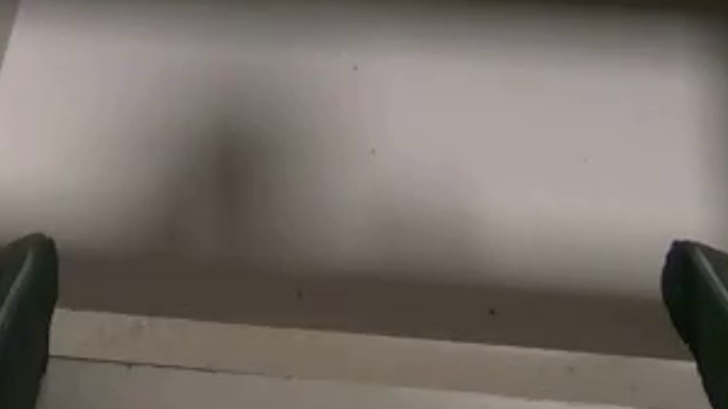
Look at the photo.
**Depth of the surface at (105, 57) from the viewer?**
About 0.330 meters.

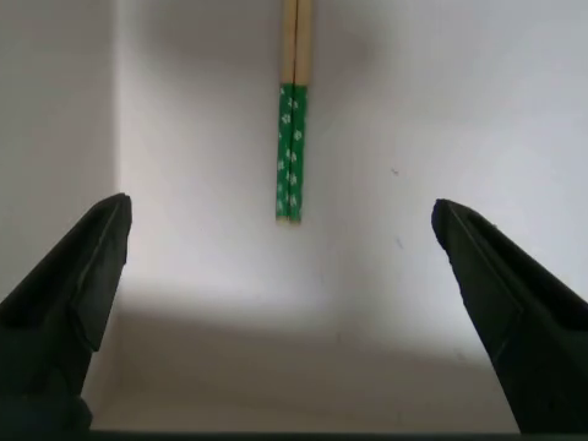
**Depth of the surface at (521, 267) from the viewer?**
About 0.095 meters.

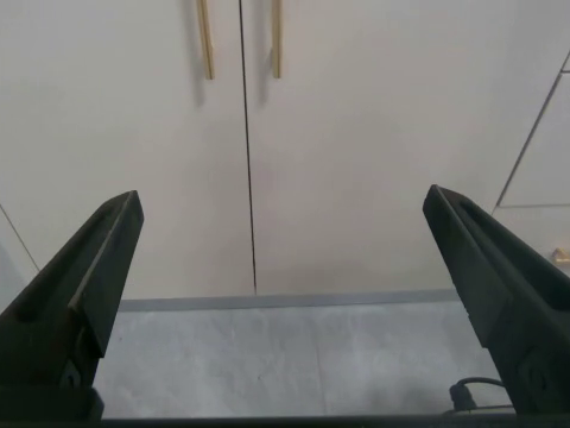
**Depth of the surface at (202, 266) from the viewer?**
About 0.692 meters.

